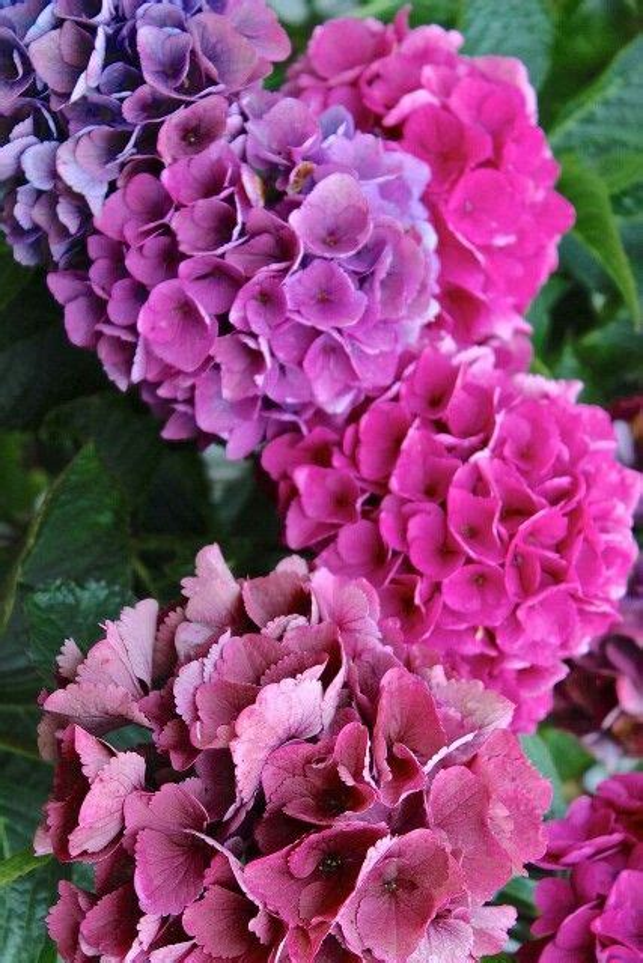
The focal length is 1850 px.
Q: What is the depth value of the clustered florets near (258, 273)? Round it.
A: 68 cm
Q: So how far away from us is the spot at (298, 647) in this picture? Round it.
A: 61 cm
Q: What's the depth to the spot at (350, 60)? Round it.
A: 76 cm
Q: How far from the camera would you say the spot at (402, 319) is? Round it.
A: 72 cm
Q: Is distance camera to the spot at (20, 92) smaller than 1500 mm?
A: yes
